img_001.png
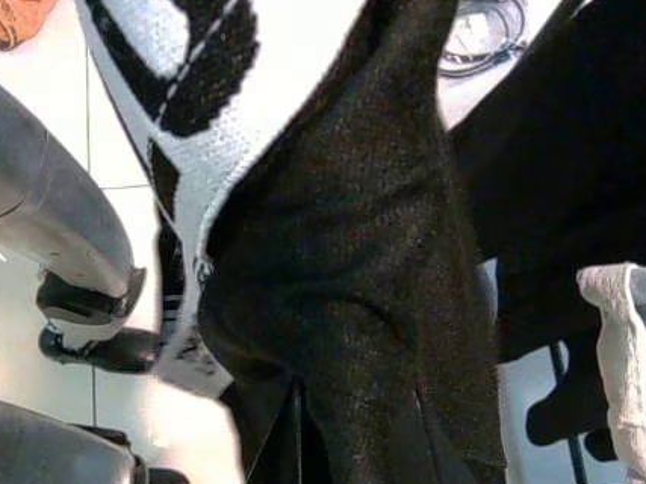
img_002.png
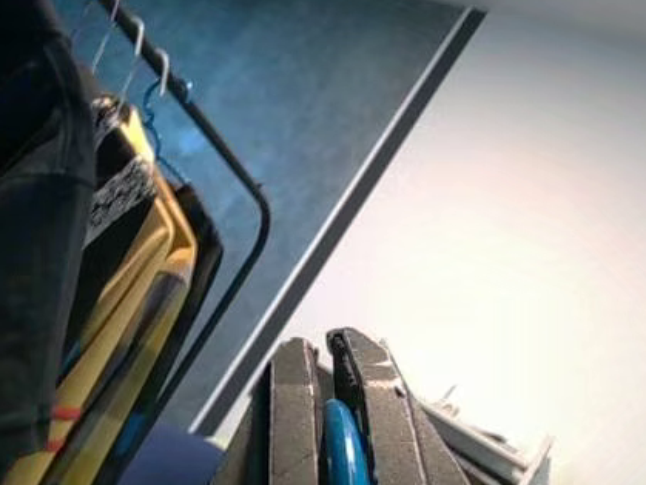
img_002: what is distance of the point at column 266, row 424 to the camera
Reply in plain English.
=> Around 3.2 in.
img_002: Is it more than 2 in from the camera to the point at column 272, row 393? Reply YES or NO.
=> YES
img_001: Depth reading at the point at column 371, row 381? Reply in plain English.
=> That's 2.9 in.
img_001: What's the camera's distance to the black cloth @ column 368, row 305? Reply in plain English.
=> The black cloth @ column 368, row 305 sits about 3.0 in away.
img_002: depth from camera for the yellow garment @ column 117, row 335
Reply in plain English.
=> Depth: 20.2 in.
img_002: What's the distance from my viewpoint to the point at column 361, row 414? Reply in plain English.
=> About 3.3 in.
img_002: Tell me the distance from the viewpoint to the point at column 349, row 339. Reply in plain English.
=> The depth is 4.0 in.
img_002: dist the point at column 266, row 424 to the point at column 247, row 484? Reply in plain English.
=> Best guess: 0.4 in.
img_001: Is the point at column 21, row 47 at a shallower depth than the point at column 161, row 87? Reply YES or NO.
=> NO
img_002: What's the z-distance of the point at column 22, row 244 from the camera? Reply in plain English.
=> The point at column 22, row 244 sits about 15.1 in away.
